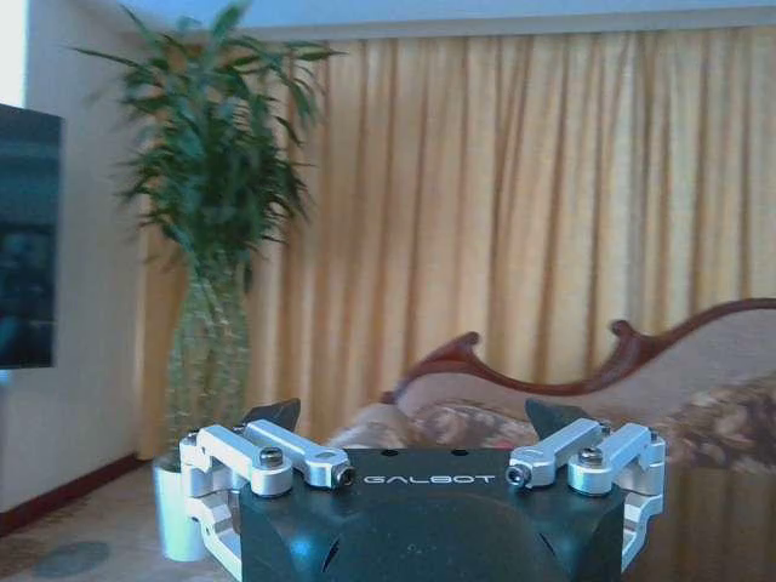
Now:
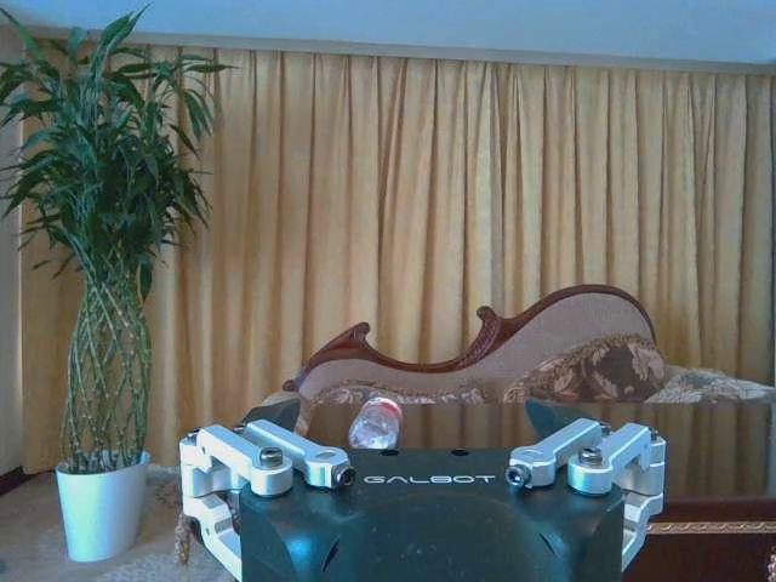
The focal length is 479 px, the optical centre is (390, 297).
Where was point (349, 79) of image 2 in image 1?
[466, 63]
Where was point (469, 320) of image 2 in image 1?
[599, 336]
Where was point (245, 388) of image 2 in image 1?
[344, 396]
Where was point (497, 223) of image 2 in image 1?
[636, 222]
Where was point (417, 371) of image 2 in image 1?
[533, 392]
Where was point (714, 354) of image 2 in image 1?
out of view
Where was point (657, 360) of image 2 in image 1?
out of view
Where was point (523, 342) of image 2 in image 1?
[670, 366]
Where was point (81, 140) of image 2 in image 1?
[190, 133]
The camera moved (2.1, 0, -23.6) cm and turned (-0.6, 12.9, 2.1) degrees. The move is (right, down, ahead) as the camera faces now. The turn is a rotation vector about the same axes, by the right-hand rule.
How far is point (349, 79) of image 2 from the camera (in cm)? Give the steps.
Same point in image 1: (466, 63)
Lens distortion: small
Corrected for the turn = (466, 63) rotated by (0.6, -12.9, -2.1) degrees = (349, 58)
Disparity in y = 58 - 79 = -21 px
Pixels from centre = 58 - 297 = -239 px
Depth = (focal length × move down - pixels from centre × move ahead) / disparity = (479 × 0 - (-239) × (-23.6)) / (-21) = (0 - 5640.4) / (-21) = -5640.4 / (-21) = 268.6 cm
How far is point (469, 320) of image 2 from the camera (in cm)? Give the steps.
Same point in image 1: (599, 336)
Lens distortion: small
Corrected for the turn = (599, 336) rotated by (0.6, -12.9, -2.1) degrees = (481, 323)
Disparity in x = 481 - 469 = 12 px
Pixels from centre = 481 - 390 = 91 px
Depth = (focal length × move right - pixels from centre × move ahead) / disparity = (479 × 2.1 - 91 × (-23.6)) / 12 = (1005.9 - (-2147.6)) / 12 = 3153.5 / 12 = 262.8 cm
